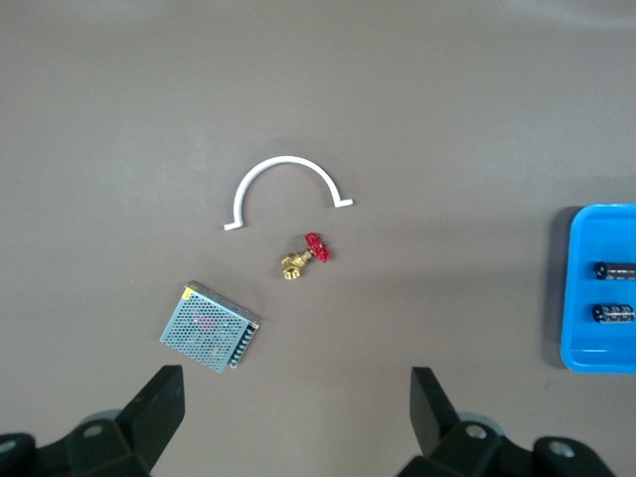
[request] Give me the range from the camera to point x=468, y=335.
[reply] 625 mm
[request] Which is further into the scene, point x=368, y=246 or point x=421, y=416?
[reply] Point x=368, y=246
[request] How far back from the lens is point x=235, y=381?
[reply] 641 mm
[request] Estimate the camera's range to point x=515, y=353.
[reply] 627 mm
[request] I want to know how far point x=471, y=381 is from point x=235, y=381.
[reply] 393 mm
[request] Compute the norm of the vector from point x=447, y=298 to point x=421, y=416.
[reply] 514 mm
[request] How far off is point x=471, y=381 from whoever took this picture?
[reply] 634 mm
